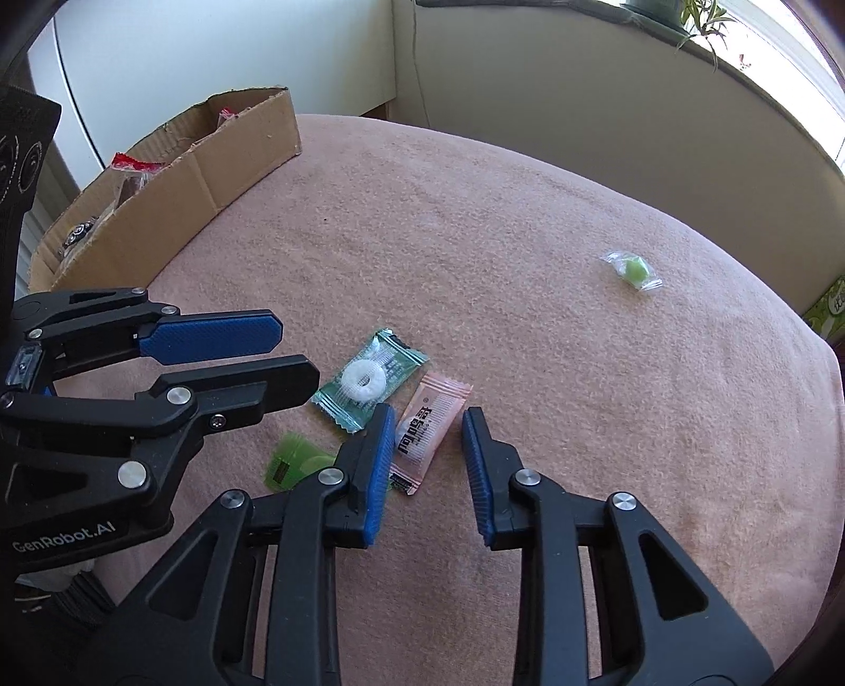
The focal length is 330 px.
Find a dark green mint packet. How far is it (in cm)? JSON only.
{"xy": [369, 378], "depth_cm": 13.0}
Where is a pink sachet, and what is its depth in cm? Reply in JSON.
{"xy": [431, 422], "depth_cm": 12.2}
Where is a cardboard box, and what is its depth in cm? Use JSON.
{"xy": [210, 163], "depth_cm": 16.5}
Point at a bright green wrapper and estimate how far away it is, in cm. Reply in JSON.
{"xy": [293, 459], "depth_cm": 11.2}
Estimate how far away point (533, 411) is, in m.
0.13
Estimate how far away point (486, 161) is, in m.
0.22
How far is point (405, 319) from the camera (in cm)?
15.0
